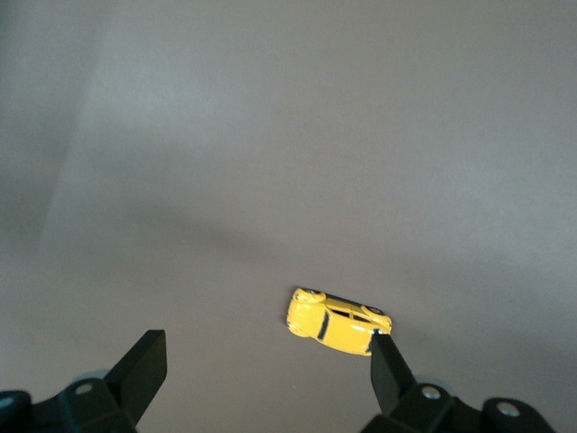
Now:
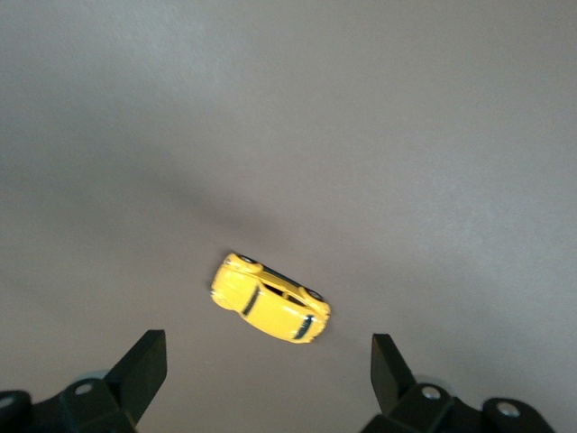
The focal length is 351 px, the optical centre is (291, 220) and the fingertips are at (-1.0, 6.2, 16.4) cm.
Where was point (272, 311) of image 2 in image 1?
[342, 331]
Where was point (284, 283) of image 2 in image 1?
[347, 305]
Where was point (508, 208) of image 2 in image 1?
[530, 202]
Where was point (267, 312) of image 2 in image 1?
[339, 333]
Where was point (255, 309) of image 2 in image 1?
[328, 333]
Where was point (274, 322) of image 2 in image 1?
[346, 340]
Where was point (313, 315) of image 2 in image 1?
[378, 328]
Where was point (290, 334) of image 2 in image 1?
[362, 348]
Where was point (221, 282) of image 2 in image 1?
[294, 315]
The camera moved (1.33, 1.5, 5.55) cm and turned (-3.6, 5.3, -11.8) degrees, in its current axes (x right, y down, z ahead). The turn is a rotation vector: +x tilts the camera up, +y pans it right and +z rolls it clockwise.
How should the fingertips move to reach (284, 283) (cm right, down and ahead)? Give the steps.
In image 1: (347, 305)
Lens distortion: small
With the camera's turn undone = (347, 305) rotated by (3.6, -5.3, 11.8) degrees = (298, 288)
Disparity in x = 298 - 284 = 14 px
Pixels from centre = 298 - 291 = 7 px
Depth = (focal length · move right - pixels from centre · move ahead) / disparity = (351 · 1.33 - 7 · 5.55) / 14 = (466.83 - 38.85) / 14 = 427.98 / 14 = 30.6 cm
Right of the camera = (x - centre x) · depth / focal length = (284 - 291) · 30.6 / 351 = -0.6 cm
Down from the camera = (y - centre y) · depth / focal length = (283 - 220) · 30.6 / 351 = 5.5 cm
Offset = (right, down, depth) - fingertips = (-0.6, 5.5, 30.6) - (-1.0, 6.2, 16.4) = (0.4, -0.7, 14.2) cm
Is that point where the fingertips would close? no
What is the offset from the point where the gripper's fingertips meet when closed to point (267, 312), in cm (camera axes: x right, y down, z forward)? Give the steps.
In image 1: (339, 333)
Lens distortion: small
With the camera's turn undone = (339, 333) rotated by (3.6, -5.3, 11.8) degrees = (285, 313)
Disparity in x = 285 - 267 = 18 px
Pixels from centre = 285 - 291 = -6 px
Depth = (focal length · move right - pixels from centre · move ahead) / disparity = (351 · 1.33 - (-6) · 5.55) / 18 = (466.83 - (-33.3)) / 18 = 500.13 / 18 = 27.8 cm
Right of the camera = (x - centre x) · depth / focal length = (267 - 291) · 27.8 / 351 = -1.9 cm
Down from the camera = (y - centre y) · depth / focal length = (312 - 220) · 27.8 / 351 = 7.3 cm
Offset = (right, down, depth) - fingertips = (-1.9, 7.3, 27.8) - (-1.0, 6.2, 16.4) = (-0.9, 1.1, 11.4) cm
Is that point where the fingertips would close? no
